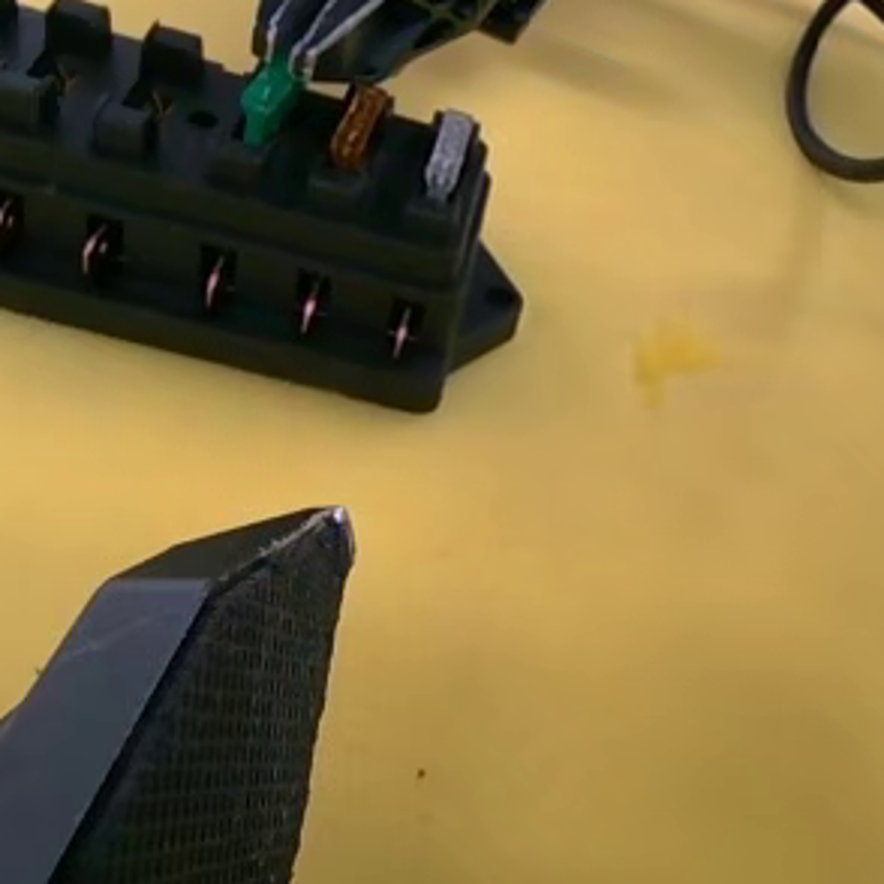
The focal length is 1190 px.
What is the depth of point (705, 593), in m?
0.192
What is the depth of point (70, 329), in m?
0.193
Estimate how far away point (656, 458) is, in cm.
21.1
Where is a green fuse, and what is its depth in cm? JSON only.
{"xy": [275, 88], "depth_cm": 18.4}
